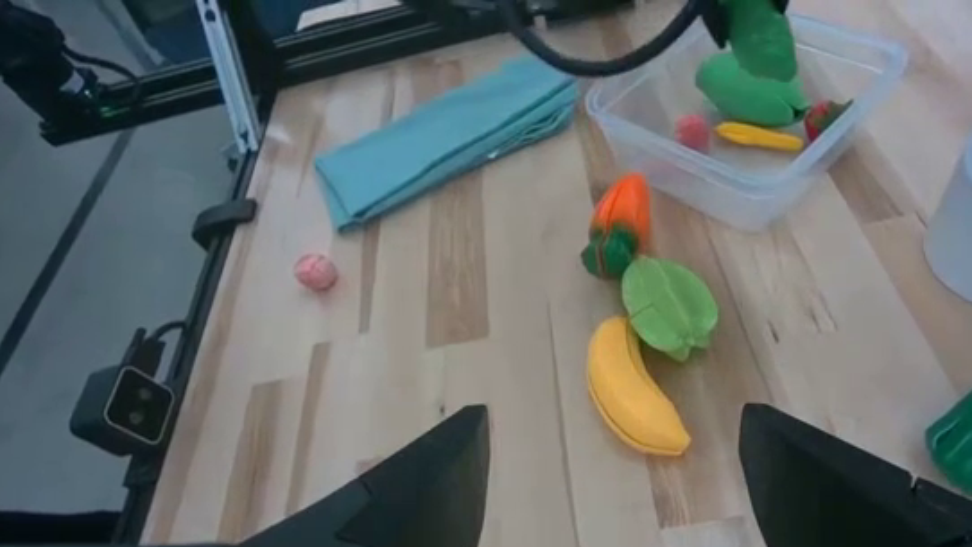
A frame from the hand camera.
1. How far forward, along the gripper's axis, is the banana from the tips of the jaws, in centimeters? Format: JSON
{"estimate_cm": 18.6}
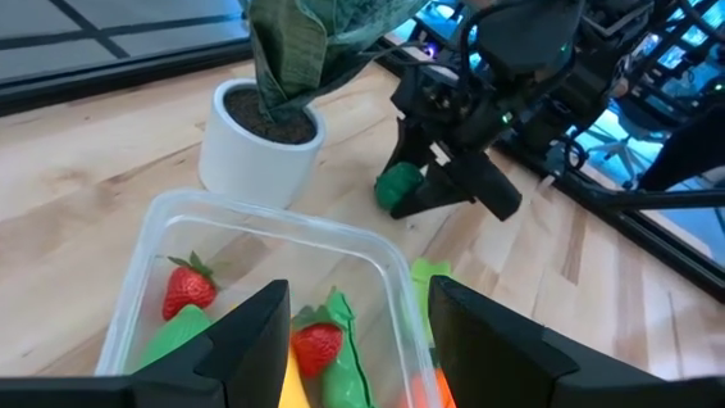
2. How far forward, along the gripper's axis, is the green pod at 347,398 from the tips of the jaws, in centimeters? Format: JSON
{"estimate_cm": 9.9}
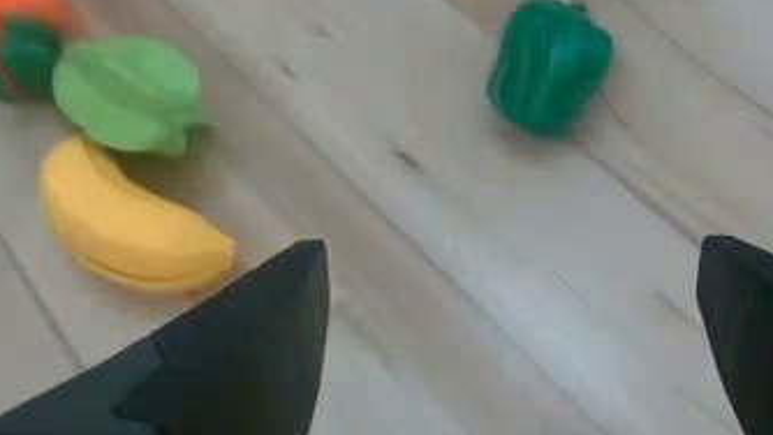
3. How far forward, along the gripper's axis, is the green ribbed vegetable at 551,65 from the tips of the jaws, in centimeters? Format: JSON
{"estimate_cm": 19.1}
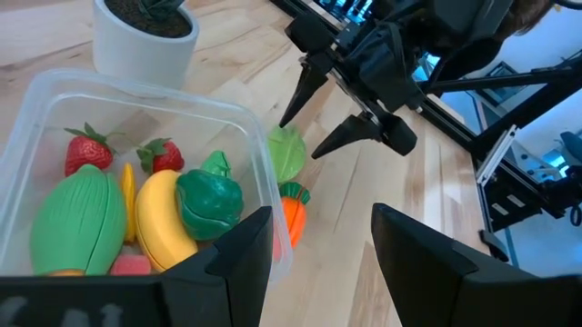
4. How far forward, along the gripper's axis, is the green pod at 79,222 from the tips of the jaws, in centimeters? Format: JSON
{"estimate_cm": 5.6}
